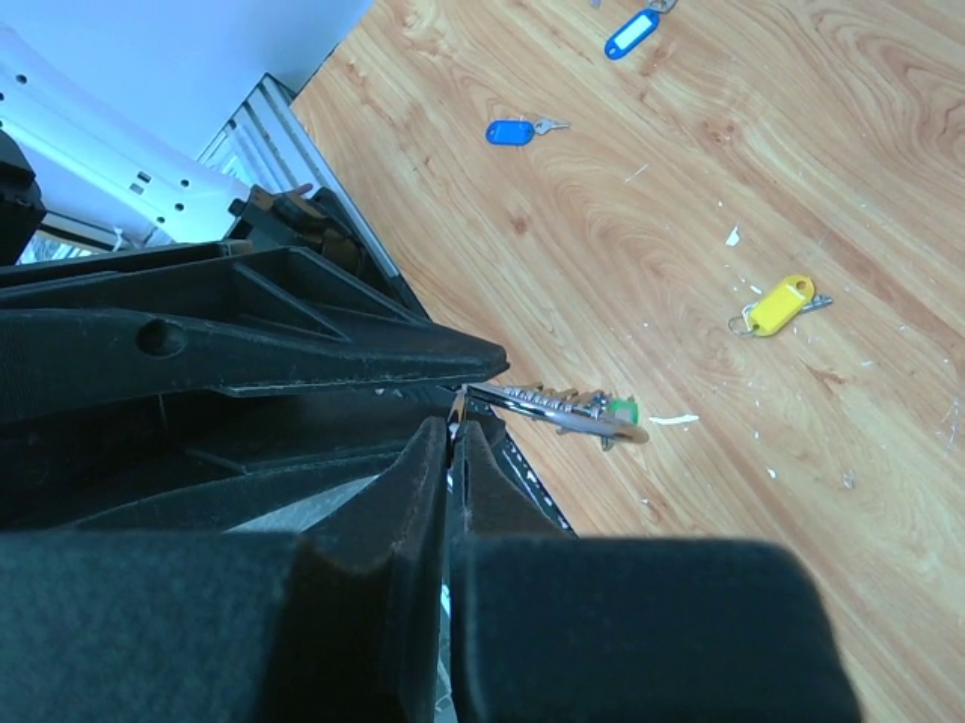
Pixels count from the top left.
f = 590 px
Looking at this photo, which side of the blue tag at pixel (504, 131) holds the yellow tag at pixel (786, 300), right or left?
right
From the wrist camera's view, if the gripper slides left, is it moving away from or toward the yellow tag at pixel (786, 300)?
away from
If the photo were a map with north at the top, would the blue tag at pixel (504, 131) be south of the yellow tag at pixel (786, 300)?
no
